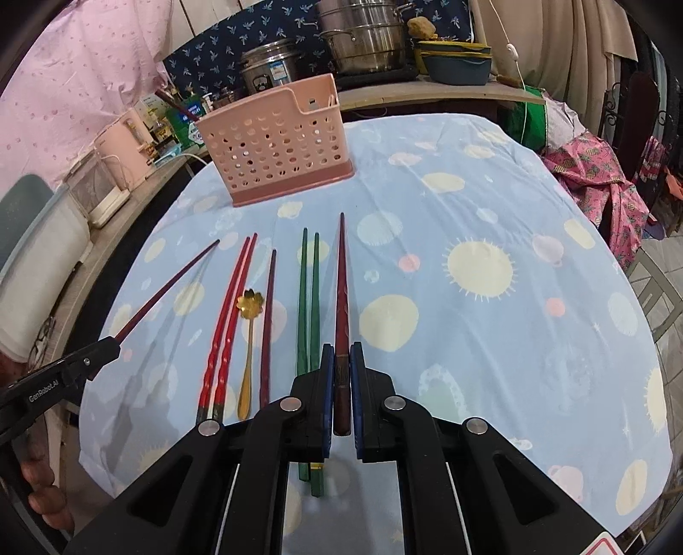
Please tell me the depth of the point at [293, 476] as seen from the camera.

Somewhere near 141 mm.

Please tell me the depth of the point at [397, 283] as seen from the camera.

Somewhere near 216 mm.

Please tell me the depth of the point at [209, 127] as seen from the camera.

Somewhere near 257 mm.

